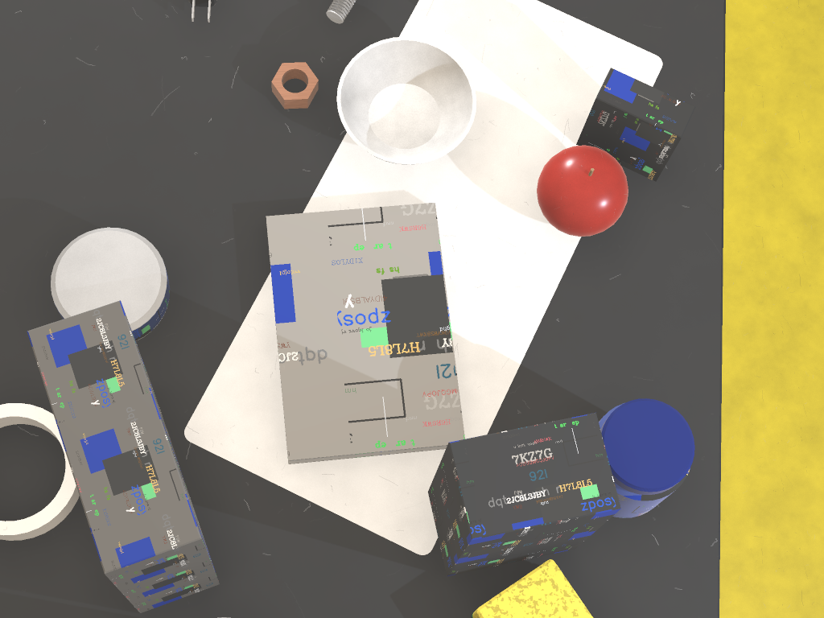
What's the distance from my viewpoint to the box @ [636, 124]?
44.7 inches

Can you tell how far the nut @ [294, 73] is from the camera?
47.3 inches

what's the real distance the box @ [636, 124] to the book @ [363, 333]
10.2 inches

